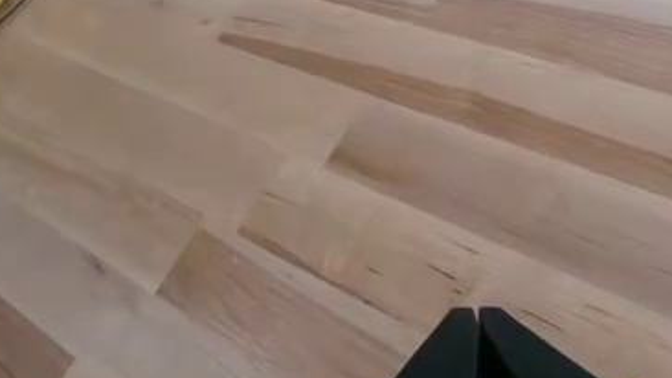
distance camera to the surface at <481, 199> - 0.248 metres
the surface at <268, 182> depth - 0.300 metres
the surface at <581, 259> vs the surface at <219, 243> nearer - The surface at <581, 259>
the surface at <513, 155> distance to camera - 0.251 metres
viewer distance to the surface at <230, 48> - 0.357 metres
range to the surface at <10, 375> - 0.313 metres
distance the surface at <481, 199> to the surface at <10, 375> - 0.247 metres
